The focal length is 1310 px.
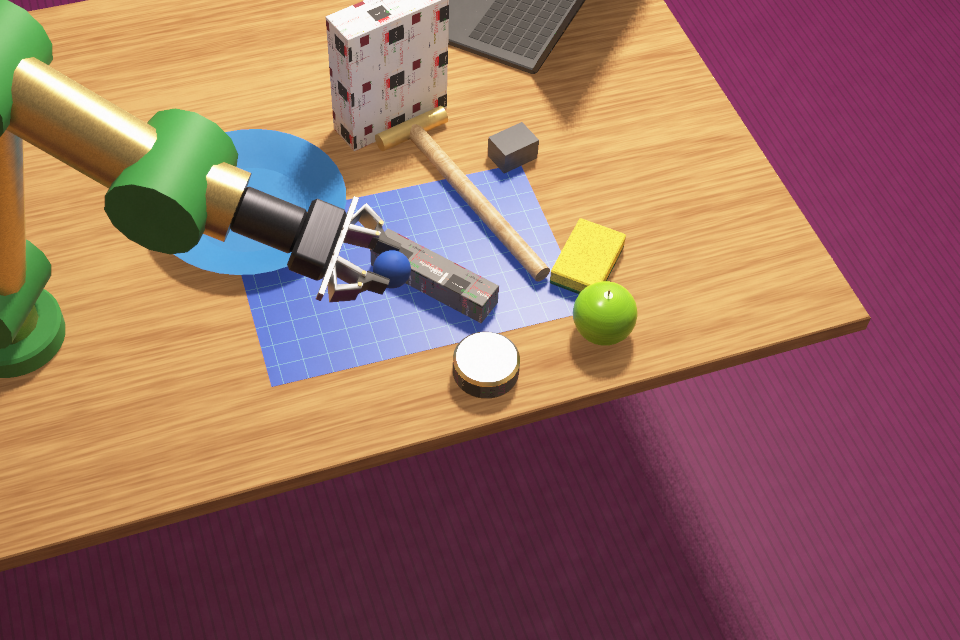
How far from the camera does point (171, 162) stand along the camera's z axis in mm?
1286

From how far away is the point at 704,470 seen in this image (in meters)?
2.502

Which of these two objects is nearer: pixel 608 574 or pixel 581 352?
pixel 581 352

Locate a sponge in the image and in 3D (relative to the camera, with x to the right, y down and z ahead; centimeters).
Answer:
(587,256), at (14.5, -8.5, 176.6)

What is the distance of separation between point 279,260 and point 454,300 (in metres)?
0.243

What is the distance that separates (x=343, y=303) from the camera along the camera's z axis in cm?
173.7

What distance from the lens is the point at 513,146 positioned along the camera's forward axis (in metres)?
1.871

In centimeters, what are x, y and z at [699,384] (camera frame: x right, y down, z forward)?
(43.8, 12.9, 262.1)

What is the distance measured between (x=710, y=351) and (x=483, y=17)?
69.7cm

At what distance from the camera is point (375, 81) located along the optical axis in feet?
5.990

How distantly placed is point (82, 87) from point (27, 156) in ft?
2.069

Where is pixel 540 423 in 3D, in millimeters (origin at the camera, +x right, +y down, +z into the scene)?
(118, 201, 2552)

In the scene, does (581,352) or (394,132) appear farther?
(394,132)

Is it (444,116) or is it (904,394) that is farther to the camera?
(904,394)

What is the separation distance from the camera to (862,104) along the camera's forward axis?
3.125 m

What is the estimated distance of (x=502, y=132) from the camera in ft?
6.189

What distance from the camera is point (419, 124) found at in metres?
1.909

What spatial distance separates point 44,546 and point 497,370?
574 mm
